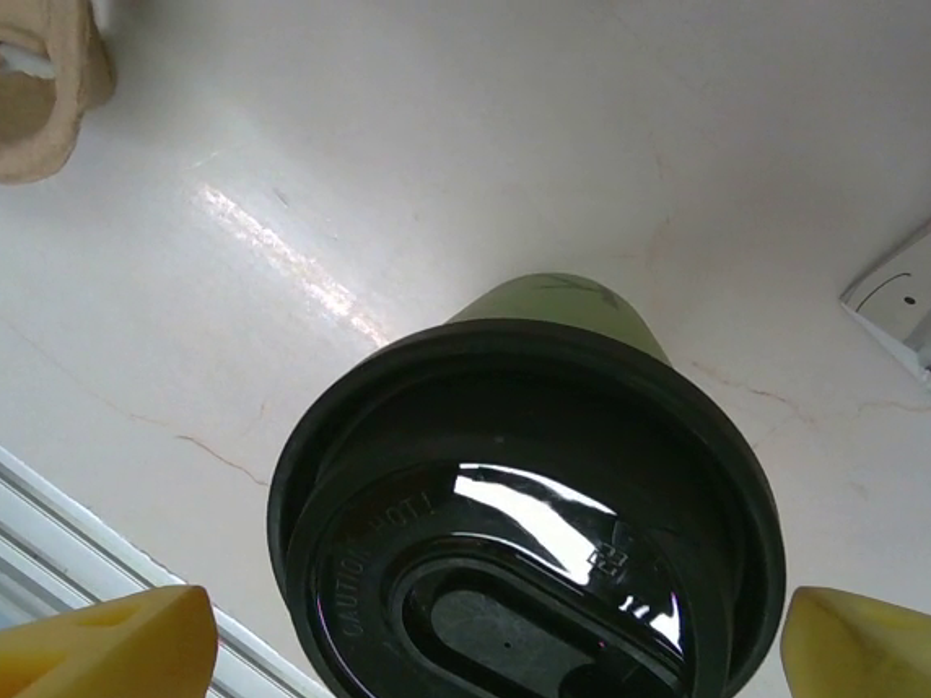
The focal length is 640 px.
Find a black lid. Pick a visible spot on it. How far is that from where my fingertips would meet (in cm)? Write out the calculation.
Where the fingertips would meet: at (499, 619), depth ≈ 9.4 cm
Black lid: at (528, 545), depth ≈ 9.2 cm
Forward = object depth − fingertip depth = 9.2 − 9.4 = -0.2 cm
Right of the fingertips ≈ 0.4 cm
Down from the fingertips ≈ -1.1 cm
Distance = √(forward² + right² + down²) = √((-0.2)² + 0.4² + (-1.1)²) = 1.2 cm
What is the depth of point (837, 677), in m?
0.08
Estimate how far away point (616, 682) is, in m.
0.10
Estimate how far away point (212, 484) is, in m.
0.25
